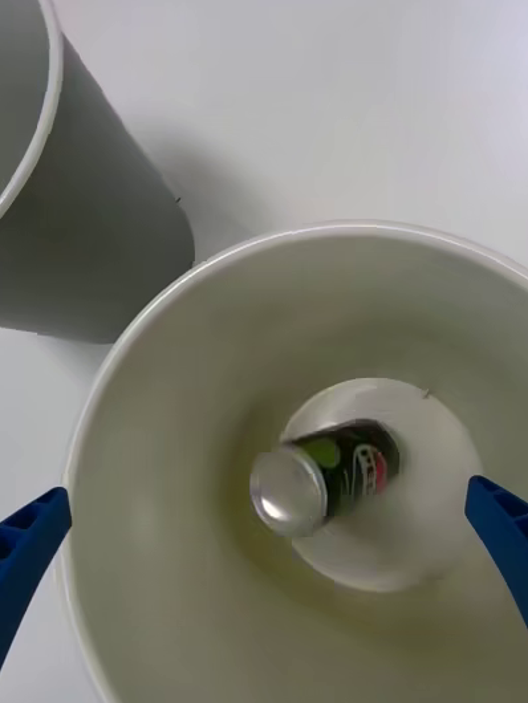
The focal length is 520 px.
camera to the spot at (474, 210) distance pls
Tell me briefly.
Depth: 0.410 m.
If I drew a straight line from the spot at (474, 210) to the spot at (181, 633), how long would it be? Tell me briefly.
Around 0.360 m.
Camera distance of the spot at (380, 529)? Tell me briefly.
Somewhere near 0.378 m.
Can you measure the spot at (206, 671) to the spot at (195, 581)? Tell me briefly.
0.044 m or so.
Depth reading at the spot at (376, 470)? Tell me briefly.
Around 0.323 m.
